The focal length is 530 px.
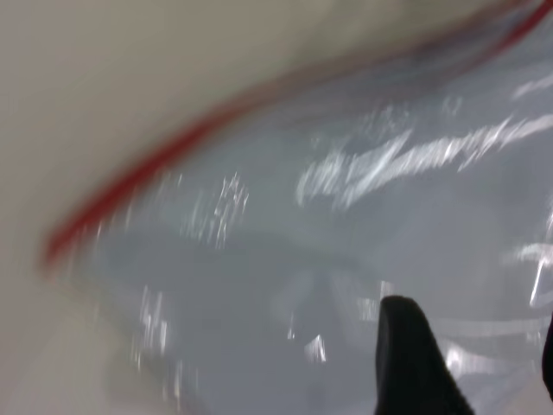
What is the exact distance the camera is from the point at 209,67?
308mm

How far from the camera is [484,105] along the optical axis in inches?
12.86

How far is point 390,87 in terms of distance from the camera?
1.050 ft

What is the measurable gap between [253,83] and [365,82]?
0.220ft

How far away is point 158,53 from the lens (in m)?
0.304

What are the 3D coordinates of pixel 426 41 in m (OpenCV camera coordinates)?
(0.088, -0.106, 0.327)

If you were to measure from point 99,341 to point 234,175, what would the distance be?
0.376 feet

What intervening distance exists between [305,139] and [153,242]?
0.105 metres

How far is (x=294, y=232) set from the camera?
30.2cm

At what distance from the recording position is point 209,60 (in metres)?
0.308

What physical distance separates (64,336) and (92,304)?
0.021 meters

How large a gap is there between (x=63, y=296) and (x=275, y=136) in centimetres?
14.5

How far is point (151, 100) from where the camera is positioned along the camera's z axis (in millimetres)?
301

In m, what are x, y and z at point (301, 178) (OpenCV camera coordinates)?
(0.011, -0.021, 0.306)

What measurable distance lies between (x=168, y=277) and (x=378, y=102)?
16.0cm

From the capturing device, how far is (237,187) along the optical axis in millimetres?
301

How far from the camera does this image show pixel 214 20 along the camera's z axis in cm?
31.2

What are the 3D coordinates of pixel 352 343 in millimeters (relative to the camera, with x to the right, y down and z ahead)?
(40, 74, 301)
